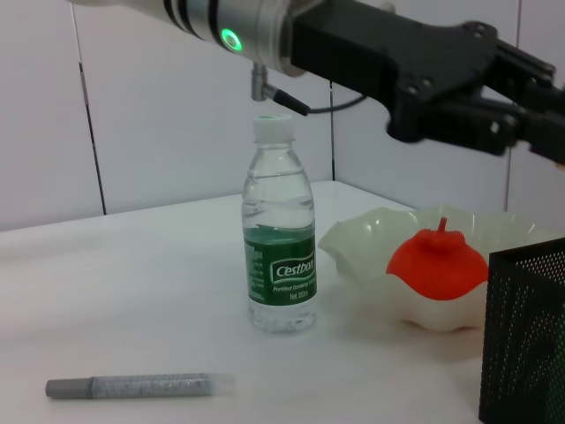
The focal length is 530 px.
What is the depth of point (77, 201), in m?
0.81
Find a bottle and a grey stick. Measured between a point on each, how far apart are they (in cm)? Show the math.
Bottle: pixel (280, 235), depth ~ 41.7 cm
Grey stick: pixel (133, 386), depth ~ 36.9 cm
Offset across the image ~ 14.2 cm
Depth offset = 41.7 - 36.9 = 4.8 cm
Distance = sqrt(offset across the image**2 + depth offset**2) = sqrt(14.2**2 + 4.8**2) = 15.0 cm
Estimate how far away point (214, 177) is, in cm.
88.4
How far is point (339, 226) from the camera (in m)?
0.53
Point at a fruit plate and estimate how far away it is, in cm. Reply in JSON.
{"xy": [371, 251], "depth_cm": 55.0}
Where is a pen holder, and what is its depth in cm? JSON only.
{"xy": [525, 340], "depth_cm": 28.7}
